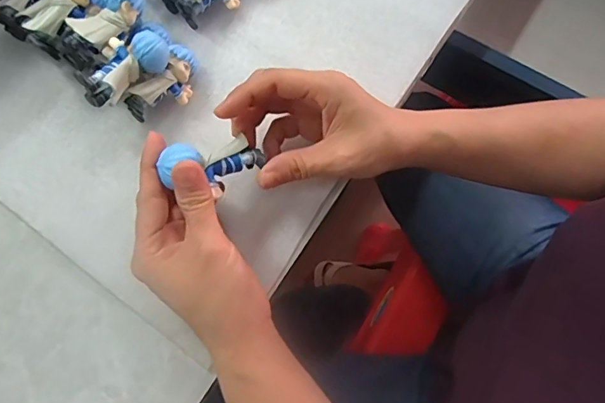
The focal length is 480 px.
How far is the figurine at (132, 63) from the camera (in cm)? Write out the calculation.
Edges: (85, 95), (168, 43)
Physical span ≈ 6.6 cm
Apparent span = √((168 − 85)² + (95 − 43)²) = 98 px
Distance = focal length × physical span / apparent span = 480 × 6.6 / 98 = 32.3 cm
